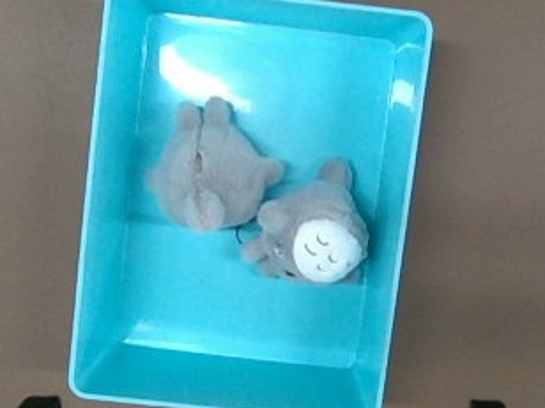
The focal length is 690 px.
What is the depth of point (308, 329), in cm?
62.8
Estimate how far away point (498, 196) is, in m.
0.622
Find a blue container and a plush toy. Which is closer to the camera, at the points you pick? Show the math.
Blue container: at (183, 324), depth ≈ 62.4 cm
Plush toy: at (209, 181), depth ≈ 54.1 cm
Comparison: 54.1 < 62.4
Closer: plush toy
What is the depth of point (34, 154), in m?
0.607
